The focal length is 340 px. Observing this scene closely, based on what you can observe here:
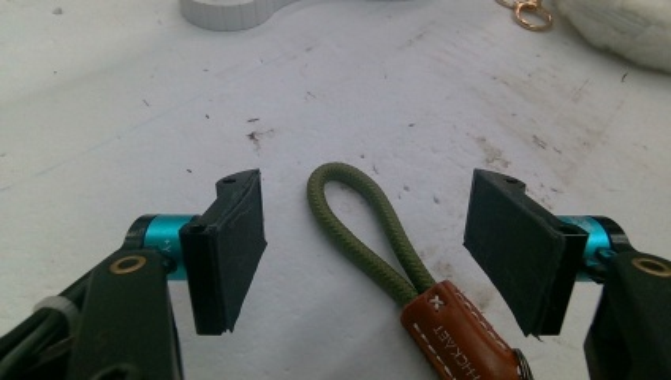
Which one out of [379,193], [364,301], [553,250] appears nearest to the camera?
[553,250]

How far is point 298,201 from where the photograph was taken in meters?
0.146

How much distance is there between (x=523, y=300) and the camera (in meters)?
0.079

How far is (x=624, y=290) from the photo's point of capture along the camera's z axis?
0.060 metres

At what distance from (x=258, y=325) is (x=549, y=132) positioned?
0.177m

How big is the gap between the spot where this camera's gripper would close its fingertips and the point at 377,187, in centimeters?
3.5

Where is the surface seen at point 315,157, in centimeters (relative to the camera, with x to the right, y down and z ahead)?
(-0.9, -1.5, 16.0)

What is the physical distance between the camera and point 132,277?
6.1cm

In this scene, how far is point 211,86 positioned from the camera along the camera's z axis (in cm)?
18.1

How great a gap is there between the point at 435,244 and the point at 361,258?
0.033m

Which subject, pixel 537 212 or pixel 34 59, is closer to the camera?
pixel 537 212

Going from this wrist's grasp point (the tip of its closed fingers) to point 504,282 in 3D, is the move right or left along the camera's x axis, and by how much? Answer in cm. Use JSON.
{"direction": "right", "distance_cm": 3.3}

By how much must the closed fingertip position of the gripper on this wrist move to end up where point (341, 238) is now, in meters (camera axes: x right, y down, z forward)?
(-0.008, 0.011, 0.018)

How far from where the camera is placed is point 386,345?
0.116 metres

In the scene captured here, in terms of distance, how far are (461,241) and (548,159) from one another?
0.075m

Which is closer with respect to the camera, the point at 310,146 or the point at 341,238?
the point at 341,238

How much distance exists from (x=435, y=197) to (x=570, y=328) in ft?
0.229

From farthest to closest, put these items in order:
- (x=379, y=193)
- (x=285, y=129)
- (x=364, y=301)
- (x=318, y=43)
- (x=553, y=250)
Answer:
(x=318, y=43) > (x=285, y=129) > (x=379, y=193) > (x=364, y=301) > (x=553, y=250)

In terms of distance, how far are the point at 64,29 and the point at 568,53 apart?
0.320 meters

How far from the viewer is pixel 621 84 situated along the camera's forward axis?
22.0 centimetres

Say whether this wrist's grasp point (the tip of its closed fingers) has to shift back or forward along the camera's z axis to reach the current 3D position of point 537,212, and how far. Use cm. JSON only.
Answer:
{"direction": "back", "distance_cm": 3.6}

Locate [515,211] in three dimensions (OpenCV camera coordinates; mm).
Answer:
(43, 5, 83)

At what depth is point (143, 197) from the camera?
0.140 metres

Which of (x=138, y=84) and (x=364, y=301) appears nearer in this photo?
(x=364, y=301)

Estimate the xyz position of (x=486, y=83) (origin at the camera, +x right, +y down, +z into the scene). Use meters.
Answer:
(0.091, -0.065, 0.206)

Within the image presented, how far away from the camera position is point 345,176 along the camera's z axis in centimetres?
15.0

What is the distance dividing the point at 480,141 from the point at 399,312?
10.1 cm
